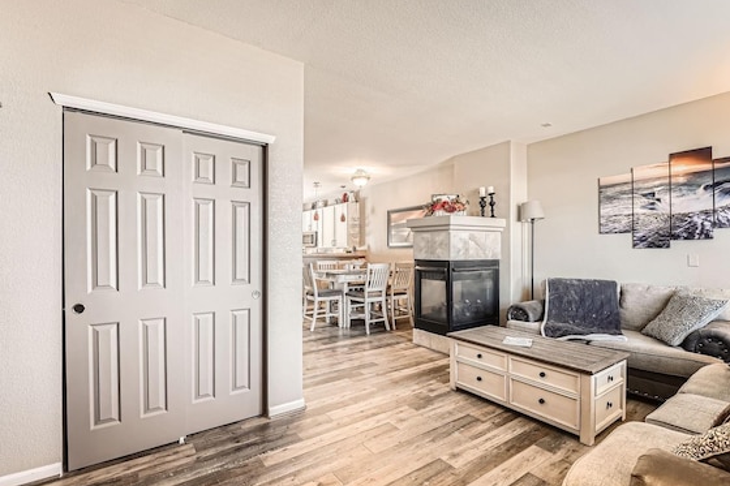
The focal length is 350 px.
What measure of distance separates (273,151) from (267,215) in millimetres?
478

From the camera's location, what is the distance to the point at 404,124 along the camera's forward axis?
13.8 feet

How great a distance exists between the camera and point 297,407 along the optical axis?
8.83 ft

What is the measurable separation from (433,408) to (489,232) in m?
2.68

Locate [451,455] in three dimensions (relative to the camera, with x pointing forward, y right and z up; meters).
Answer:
(2.11, 0.52, -1.29)

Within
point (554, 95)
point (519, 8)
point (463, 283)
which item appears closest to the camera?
point (519, 8)

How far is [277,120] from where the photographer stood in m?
2.66

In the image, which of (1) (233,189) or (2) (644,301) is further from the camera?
(2) (644,301)

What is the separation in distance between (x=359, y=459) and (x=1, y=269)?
2.17m

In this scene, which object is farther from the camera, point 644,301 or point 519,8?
point 644,301

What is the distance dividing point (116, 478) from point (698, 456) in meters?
2.52

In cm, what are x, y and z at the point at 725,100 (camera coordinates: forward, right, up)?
(342, 332, 130)

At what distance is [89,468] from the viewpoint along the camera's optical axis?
1.92 m

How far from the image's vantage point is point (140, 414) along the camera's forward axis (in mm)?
2084

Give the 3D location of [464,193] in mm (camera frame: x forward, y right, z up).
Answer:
(5403, 1494, 737)

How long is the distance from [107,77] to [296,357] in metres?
2.19

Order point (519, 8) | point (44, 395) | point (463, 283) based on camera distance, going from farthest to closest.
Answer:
point (463, 283), point (519, 8), point (44, 395)

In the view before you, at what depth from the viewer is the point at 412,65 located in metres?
2.89

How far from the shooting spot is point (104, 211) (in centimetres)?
201

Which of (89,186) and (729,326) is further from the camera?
(729,326)

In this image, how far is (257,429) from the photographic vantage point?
2.39 metres

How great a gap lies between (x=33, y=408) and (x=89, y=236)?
37.4 inches

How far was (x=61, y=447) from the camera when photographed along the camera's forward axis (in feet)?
6.12
